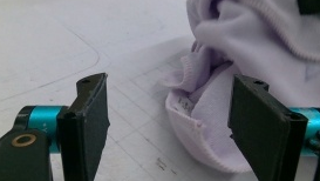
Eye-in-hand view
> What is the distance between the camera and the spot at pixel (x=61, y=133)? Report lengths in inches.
Looks like 2.7 inches.
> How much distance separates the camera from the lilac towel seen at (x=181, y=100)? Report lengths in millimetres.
Depth: 212 millimetres.
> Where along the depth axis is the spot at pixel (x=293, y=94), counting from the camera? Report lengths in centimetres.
Roughly 15.9 centimetres from the viewpoint.
